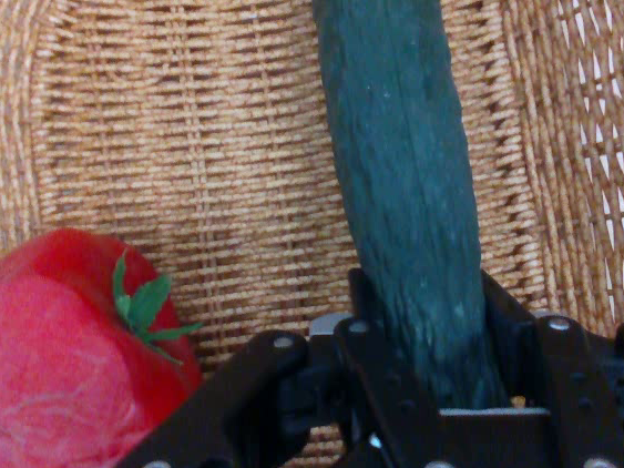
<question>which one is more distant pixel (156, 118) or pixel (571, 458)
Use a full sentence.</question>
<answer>Seen from the camera, of pixel (156, 118) and pixel (571, 458) the further one is pixel (156, 118).</answer>
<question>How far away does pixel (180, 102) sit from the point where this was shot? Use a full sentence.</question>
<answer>Pixel (180, 102) sits 23.7 cm from the camera.</answer>
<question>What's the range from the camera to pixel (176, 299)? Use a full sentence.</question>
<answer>From the viewpoint of this photo, pixel (176, 299) is 23.3 cm away.</answer>
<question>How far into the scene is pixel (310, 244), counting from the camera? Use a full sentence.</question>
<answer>Pixel (310, 244) is at a depth of 22.8 cm.</answer>
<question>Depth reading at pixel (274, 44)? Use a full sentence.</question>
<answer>Measured from the camera, pixel (274, 44) is 23.5 cm away.</answer>
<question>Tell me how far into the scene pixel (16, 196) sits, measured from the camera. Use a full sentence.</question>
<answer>Pixel (16, 196) is at a depth of 24.1 cm.</answer>
